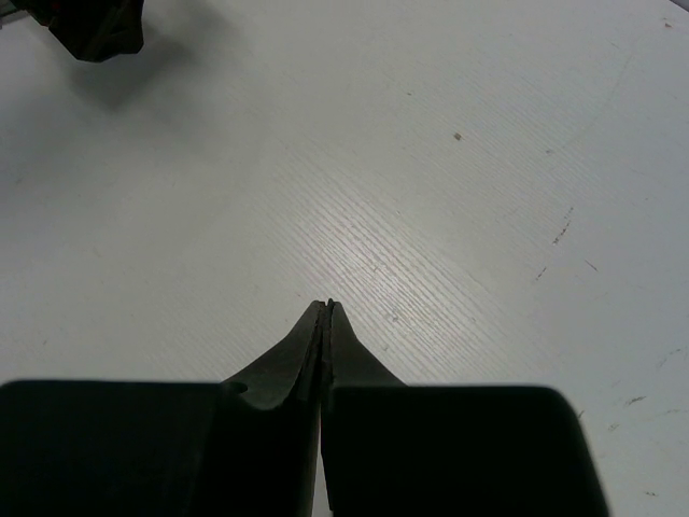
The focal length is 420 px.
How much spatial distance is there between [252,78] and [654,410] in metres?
0.405

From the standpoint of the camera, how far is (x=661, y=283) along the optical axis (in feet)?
1.009

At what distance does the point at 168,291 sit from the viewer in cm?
33.0

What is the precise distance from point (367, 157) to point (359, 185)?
2.5cm

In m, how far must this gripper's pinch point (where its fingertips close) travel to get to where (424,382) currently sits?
0.180

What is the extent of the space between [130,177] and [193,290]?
0.380 feet

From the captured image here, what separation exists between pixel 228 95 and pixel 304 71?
2.71 inches

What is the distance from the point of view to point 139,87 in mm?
373

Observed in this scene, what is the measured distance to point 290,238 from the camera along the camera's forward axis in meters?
0.333

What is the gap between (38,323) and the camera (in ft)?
1.083

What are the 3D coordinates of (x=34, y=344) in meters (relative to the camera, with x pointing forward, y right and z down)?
(0.326, -0.243, 0.062)

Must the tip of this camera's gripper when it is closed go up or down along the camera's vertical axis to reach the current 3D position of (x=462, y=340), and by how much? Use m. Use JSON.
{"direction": "down", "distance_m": 0.039}

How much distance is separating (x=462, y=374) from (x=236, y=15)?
1.206 feet

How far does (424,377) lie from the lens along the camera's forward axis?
304mm

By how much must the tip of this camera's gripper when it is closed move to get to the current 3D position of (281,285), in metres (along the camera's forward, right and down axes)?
(0.176, -0.042, 0.000)

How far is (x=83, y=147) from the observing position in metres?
0.363

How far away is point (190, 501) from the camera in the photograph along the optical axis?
1.19 inches

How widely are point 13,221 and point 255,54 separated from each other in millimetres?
251

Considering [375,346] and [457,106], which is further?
[457,106]

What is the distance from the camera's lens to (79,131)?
0.367 metres

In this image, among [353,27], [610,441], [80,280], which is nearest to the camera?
[610,441]

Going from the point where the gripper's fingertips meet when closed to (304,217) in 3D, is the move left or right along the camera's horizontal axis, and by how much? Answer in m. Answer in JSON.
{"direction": "left", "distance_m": 0.026}

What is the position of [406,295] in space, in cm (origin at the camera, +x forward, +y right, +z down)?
(31.8, 4.6, 2.3)

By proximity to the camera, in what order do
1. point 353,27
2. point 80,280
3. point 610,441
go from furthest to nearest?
point 353,27, point 80,280, point 610,441

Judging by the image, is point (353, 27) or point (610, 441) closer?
point (610, 441)

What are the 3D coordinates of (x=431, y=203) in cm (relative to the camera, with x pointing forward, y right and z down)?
(33.2, 6.8, -4.9)

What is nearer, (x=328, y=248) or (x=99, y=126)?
(x=328, y=248)
